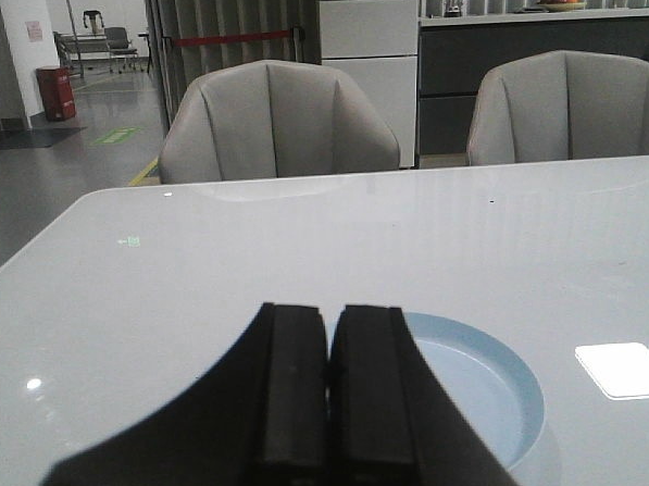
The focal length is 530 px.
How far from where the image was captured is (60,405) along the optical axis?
15.76 inches

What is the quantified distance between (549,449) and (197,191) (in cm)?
65.6

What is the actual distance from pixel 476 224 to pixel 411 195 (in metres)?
0.142

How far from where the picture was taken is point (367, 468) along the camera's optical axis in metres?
0.071

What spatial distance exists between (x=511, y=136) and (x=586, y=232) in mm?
466

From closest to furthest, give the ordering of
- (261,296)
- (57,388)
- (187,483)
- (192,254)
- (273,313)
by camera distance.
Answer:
(187,483)
(273,313)
(57,388)
(261,296)
(192,254)

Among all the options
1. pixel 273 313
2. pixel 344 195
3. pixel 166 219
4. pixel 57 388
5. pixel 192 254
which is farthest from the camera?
pixel 344 195

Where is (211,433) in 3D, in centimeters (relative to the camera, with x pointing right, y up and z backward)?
(-1.5, -2.5, -7.2)

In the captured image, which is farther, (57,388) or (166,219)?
(166,219)

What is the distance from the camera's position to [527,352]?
427 millimetres

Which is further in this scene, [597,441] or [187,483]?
[597,441]

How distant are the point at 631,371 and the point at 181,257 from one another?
1.524 feet

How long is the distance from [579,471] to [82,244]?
59.4cm

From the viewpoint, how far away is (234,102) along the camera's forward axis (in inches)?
43.78

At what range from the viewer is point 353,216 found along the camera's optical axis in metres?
0.722

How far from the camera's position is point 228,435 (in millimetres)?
71

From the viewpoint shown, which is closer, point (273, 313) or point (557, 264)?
point (273, 313)

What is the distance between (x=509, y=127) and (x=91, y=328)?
0.859 meters

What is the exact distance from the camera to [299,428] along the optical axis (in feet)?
0.256

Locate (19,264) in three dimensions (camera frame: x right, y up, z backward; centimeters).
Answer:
(-35.5, -2.5, -63.2)

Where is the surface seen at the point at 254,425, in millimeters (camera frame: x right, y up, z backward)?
(-10, -25, -75)

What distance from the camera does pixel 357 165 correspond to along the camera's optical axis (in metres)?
1.106

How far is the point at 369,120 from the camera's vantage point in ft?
3.585
